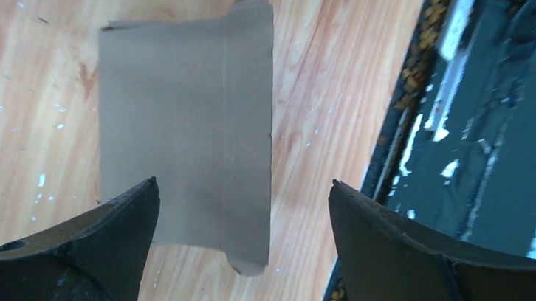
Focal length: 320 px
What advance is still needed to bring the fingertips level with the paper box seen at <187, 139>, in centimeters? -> 5.6
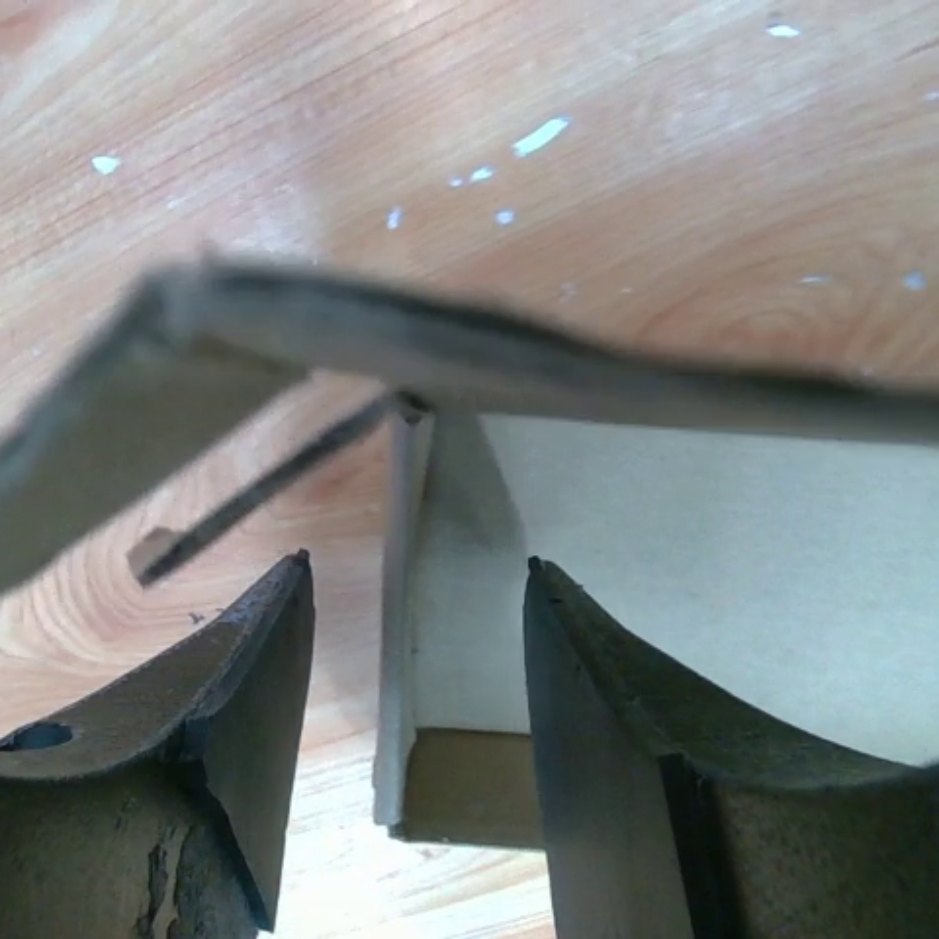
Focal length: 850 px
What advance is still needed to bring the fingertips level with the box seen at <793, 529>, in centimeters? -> 1.1
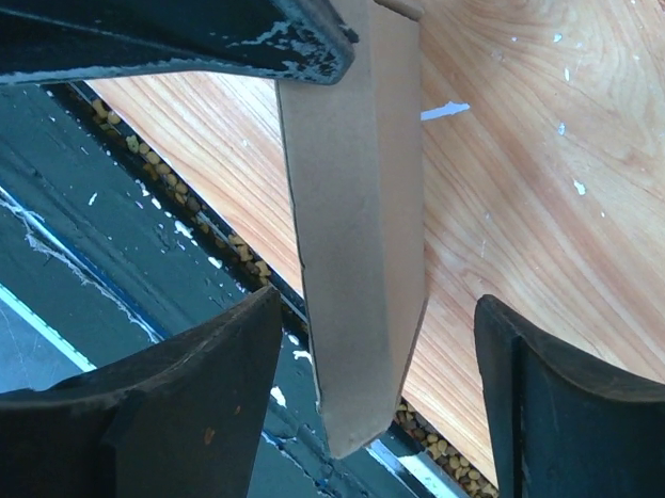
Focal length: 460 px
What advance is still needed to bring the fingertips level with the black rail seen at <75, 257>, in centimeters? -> 7.1
